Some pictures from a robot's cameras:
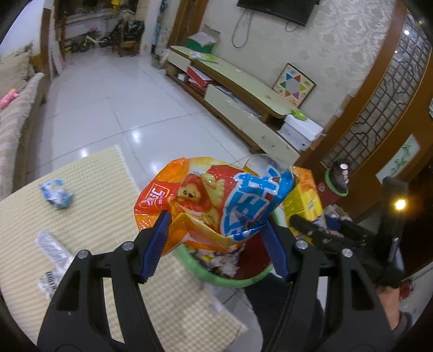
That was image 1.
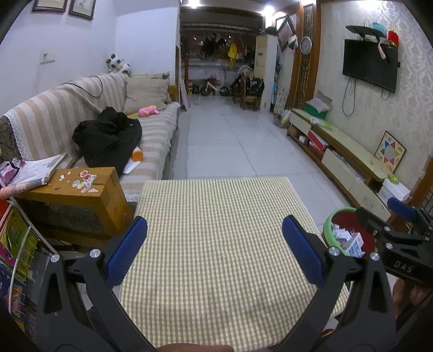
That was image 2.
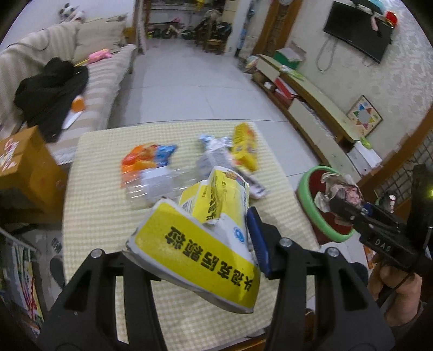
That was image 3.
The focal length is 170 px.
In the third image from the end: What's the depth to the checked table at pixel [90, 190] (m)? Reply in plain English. In camera coordinates, the checked table at pixel [90, 190] has a depth of 0.292 metres.
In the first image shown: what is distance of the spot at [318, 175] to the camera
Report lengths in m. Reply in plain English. The spot at [318, 175] sits 1.224 metres from the camera.
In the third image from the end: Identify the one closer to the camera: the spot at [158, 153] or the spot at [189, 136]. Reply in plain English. Weighing the spot at [158, 153] against the spot at [189, 136] for camera distance, the nearer is the spot at [158, 153].
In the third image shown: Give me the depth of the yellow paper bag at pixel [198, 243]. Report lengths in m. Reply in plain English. By my estimate, the yellow paper bag at pixel [198, 243] is 0.066 metres from the camera.
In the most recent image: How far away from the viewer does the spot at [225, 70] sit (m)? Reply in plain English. The spot at [225, 70] lies at roughly 2.043 metres from the camera.
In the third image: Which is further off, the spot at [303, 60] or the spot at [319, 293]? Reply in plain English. Seen from the camera, of the spot at [303, 60] and the spot at [319, 293] the further one is the spot at [303, 60].
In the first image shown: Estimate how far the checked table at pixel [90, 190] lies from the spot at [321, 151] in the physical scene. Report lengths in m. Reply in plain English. The direct distance between the spot at [321, 151] and the checked table at pixel [90, 190] works out to 1.425 metres.
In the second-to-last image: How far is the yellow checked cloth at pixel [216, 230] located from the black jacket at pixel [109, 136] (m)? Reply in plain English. distance from the yellow checked cloth at pixel [216, 230] to the black jacket at pixel [109, 136] is roughly 0.728 metres
